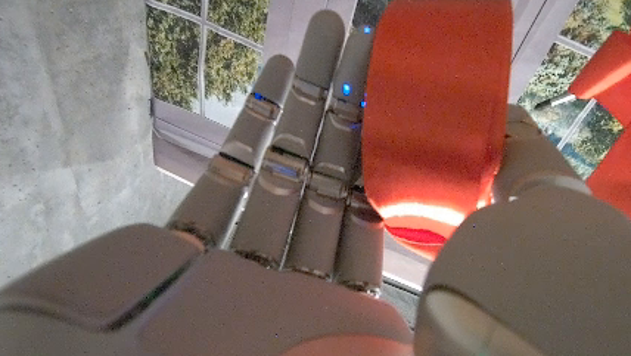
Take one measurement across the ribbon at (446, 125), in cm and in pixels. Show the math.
Actual size ≈ 4.1 cm
Edge pixels: (364, 118), (505, 130)
Size in pixels = √((505 - 364)² + (130 - 118)²) = 142 px
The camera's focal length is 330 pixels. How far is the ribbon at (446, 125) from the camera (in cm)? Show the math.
Depth = focal length × actual size / size in pixels = 330 × 4.1 / 142 = 9.5 cm
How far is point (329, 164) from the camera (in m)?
0.115
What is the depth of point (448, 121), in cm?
9.3
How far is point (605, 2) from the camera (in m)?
0.505
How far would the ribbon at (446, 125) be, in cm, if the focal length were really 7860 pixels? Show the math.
Depth = focal length × actual size / size in pixels = 7860 × 4.1 / 142 = 226.9 cm
